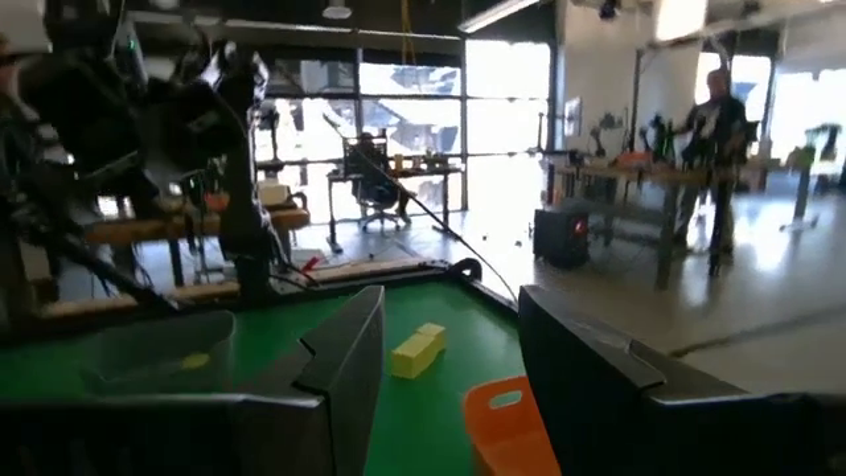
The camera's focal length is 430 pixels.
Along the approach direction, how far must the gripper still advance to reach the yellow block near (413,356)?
32.4 cm.
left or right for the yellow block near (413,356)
Left.
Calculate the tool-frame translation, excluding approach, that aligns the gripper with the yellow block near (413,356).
2.1 cm to the left and 25.0 cm down.
